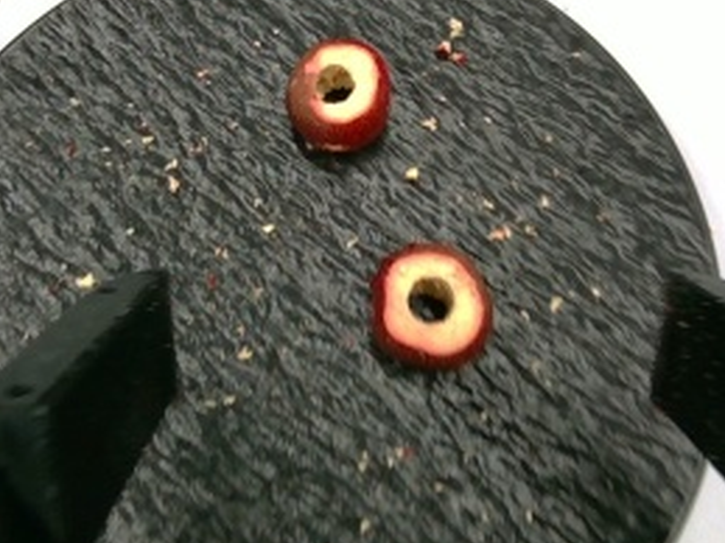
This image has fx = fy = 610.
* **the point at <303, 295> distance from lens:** 164mm
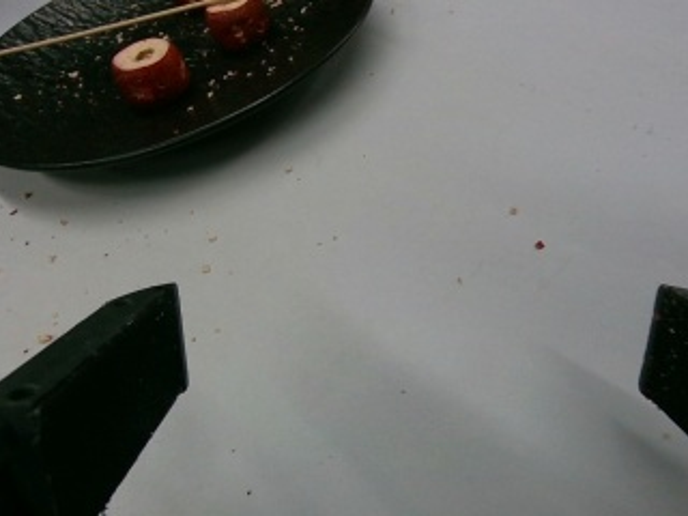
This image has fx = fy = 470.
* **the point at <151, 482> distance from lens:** 121mm
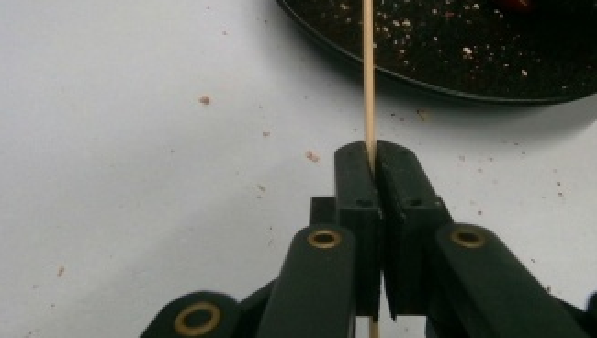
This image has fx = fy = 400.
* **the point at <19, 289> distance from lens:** 129mm
